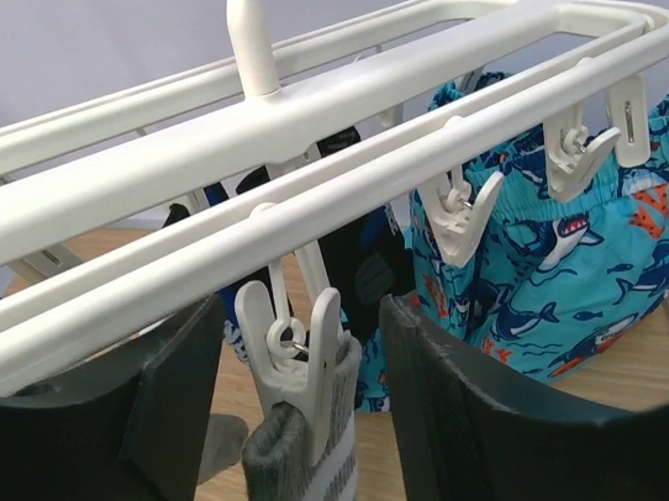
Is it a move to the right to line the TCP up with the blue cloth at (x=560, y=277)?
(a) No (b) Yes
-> b
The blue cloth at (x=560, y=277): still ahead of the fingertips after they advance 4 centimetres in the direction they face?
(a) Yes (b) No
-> a
